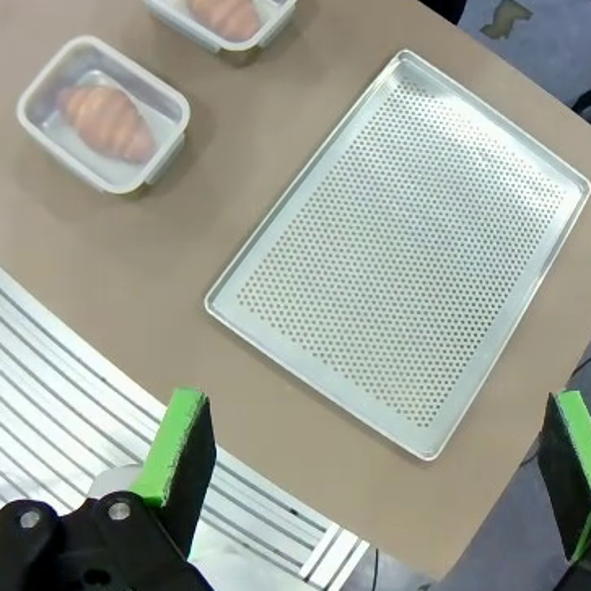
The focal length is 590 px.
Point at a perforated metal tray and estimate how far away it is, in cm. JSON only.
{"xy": [402, 248], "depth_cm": 67.6}
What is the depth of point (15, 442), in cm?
66.0
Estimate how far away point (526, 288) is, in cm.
69.0
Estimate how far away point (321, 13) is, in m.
0.730
